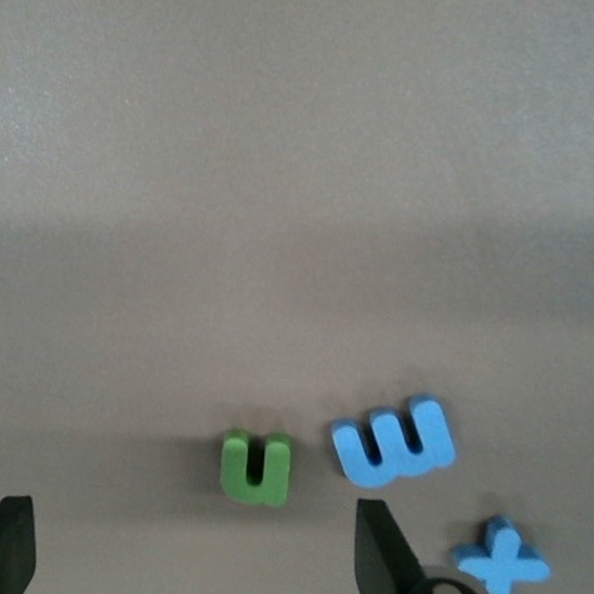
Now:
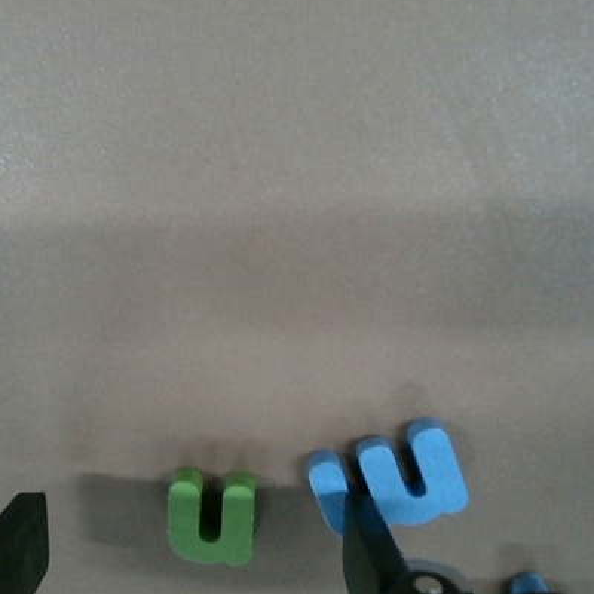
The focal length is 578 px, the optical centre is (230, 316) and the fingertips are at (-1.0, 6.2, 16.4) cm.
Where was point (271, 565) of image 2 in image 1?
[300, 507]
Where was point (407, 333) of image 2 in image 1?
[411, 327]
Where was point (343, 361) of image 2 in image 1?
[361, 348]
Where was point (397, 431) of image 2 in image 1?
[401, 403]
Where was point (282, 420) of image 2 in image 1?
[312, 393]
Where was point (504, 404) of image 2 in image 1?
[486, 384]
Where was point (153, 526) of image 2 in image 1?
[207, 475]
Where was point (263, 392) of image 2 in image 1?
[298, 371]
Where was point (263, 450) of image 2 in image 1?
[297, 416]
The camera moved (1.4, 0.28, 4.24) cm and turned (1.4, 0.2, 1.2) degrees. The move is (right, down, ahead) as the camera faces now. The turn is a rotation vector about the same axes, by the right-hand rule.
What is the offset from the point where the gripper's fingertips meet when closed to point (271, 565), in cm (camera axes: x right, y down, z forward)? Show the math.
Match in image 1: (300, 507)
Lens distortion: small
Without the rotation = (300, 507) rotated by (-1.4, -0.2, -1.2) degrees = (303, 521)
Parallax in y = 521 − 565 = -44 px
Pixels from centre = 521 − 316 = 205 px
Depth = (focal length × move down − pixels from centre × move ahead) / parallax = (578 × 0.28 − 205 × 4.24) / (-44) = (161.84 − 869.2) / (-44) = -707.36 / (-44) = 16.1 cm
Right of the camera = (x − centre x) × depth / focal length = (271 − 230) × 16.1 / 578 = 1.1 cm
Down from the camera = (y − centre y) × depth / focal length = (565 − 316) × 16.1 / 578 = 6.9 cm
From the fingertips = (right, down, depth) − fingertips = (1.1, 6.9, 16.1) − (-1.0, 6.2, 16.4) = (2.1, 0.7, -0.3) cm
Would the fingertips close on that exact spot? maybe
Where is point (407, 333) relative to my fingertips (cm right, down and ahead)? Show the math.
Match in image 1: (411, 327)
Lens distortion: small
Without the rotation = (411, 327) rotated by (-1.4, -0.2, -1.2) degrees = (409, 337)
Parallax in y = 337 − 333 = 4 px, too small to triangulate
Depth by eye ≈ 14.5 cm
Right of the camera = (x − centre x) × depth / focal length = (407 − 230) × 14.5 / 578 = 4.4 cm
Down from the camera = (y − centre y) × depth / focal length = (333 − 316) × 14.5 / 578 = 0.4 cm
From the fingertips = (right, down, depth) − fingertips = (4.4, 0.4, 14.5) − (-1.0, 6.2, 16.4) = (5.4, -5.8, -1.9) cm
Would the fingertips close on that exact spot? no
